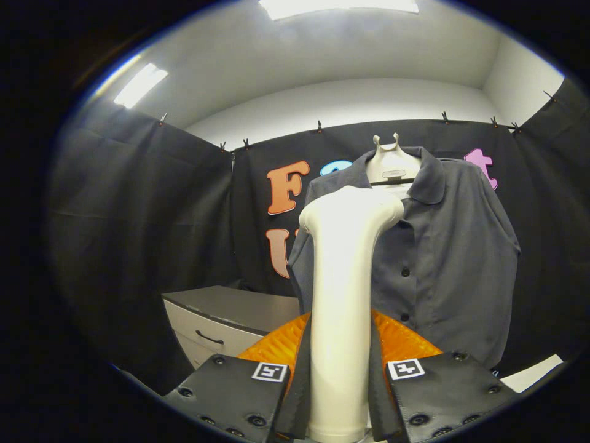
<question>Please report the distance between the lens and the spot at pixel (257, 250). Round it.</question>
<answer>1.33 metres.</answer>
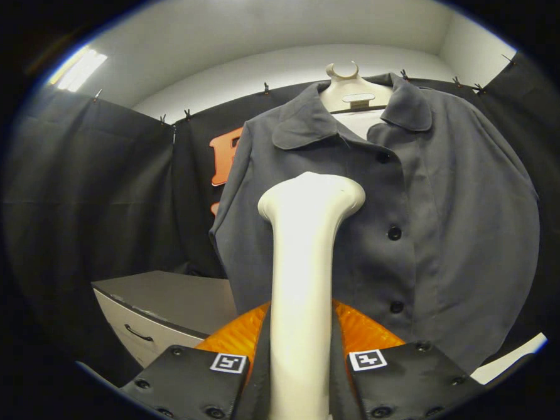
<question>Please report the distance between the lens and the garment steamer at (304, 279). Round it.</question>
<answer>0.11 metres.</answer>
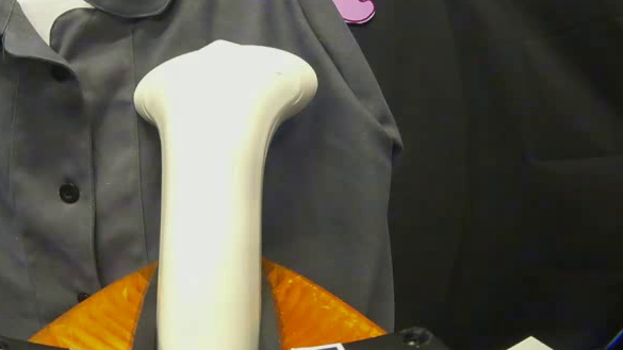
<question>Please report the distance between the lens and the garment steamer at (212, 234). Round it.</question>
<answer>0.11 metres.</answer>
